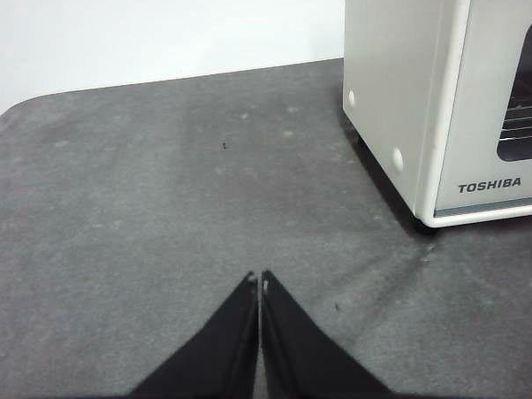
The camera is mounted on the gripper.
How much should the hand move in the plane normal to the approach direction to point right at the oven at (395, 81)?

9.4 cm right, 4.2 cm up

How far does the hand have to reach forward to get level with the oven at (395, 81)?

17.4 cm

